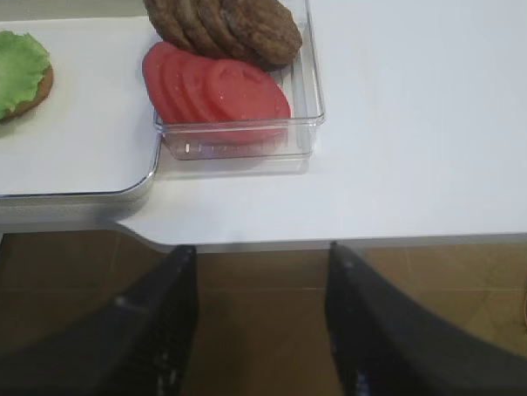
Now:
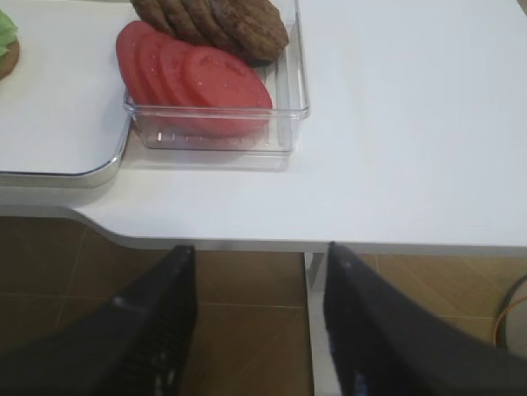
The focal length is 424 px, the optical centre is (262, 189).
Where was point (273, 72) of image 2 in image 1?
[288, 74]
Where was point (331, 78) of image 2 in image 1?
[345, 75]
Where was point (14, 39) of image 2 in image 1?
[47, 65]
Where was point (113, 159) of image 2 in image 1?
[149, 174]
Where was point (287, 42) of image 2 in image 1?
[301, 43]
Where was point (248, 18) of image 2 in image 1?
[262, 26]
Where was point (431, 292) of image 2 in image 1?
[461, 267]
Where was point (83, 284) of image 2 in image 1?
[122, 277]
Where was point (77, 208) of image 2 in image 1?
[119, 221]
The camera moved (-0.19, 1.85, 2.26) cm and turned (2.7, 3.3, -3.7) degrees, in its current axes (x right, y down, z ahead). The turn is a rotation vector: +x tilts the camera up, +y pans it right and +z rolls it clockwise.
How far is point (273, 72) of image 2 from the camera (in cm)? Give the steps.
Same point in image 1: (288, 74)
Lens distortion: small
Corrected for the turn = (288, 74) rotated by (-2.7, -3.3, 3.7) degrees = (270, 97)
Disparity in y = 97 - 72 = 25 px
Pixels from centre = 97 - 189 = -92 px
Depth = (focal length * move down - pixels from centre * move ahead) / disparity = (424 * 1.85 - (-92) * 2.26) / 25 = (784.4 - (-207.92)) / 25 = 992.32 / 25 = 39.7 cm
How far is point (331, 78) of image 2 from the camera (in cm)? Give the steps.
Same point in image 1: (345, 75)
Lens distortion: small
Corrected for the turn = (345, 75) rotated by (-2.7, -3.3, 3.7) degrees = (326, 102)
Disparity in y = 102 - 78 = 24 px
Pixels from centre = 102 - 189 = -87 px
Depth = (focal length * move down - pixels from centre * move ahead) / disparity = (424 * 1.85 - (-87) * 2.26) / 24 = (784.4 - (-196.62)) / 24 = 981.02 / 24 = 40.9 cm
